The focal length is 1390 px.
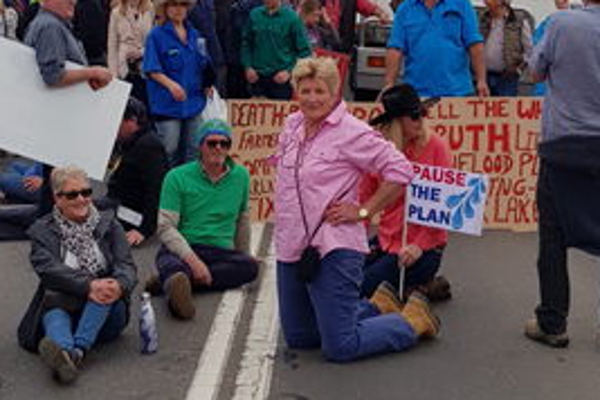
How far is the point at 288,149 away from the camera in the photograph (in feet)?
22.9

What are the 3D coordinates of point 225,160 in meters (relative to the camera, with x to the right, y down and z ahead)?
(-0.44, -0.24, 8.37)

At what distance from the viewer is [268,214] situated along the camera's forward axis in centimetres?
1020

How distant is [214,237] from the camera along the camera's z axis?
8348 millimetres

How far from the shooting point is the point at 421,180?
771 centimetres

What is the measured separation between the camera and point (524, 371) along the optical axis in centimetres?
674

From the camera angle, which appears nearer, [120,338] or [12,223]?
[120,338]

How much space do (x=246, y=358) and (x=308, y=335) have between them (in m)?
0.36

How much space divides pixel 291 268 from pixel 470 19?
3.89 meters

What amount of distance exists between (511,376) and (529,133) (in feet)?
12.8

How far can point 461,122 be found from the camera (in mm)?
10228

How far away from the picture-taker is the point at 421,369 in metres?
6.80

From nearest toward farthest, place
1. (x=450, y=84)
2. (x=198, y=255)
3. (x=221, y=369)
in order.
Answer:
(x=221, y=369) < (x=198, y=255) < (x=450, y=84)

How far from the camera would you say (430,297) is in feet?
26.7

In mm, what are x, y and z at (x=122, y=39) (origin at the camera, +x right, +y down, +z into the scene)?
(-1501, -1361, 11811)

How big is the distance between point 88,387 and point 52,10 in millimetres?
3779

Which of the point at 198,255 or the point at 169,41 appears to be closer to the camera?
the point at 198,255

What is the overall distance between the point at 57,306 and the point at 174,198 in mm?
1426

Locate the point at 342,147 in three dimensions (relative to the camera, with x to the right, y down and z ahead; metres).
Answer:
(0.21, -0.26, 6.88)

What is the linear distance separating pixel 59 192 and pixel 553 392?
2.66 meters

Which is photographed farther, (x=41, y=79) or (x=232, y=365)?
(x=41, y=79)

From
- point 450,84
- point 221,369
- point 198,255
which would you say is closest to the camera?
point 221,369

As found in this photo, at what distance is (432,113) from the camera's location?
1023cm
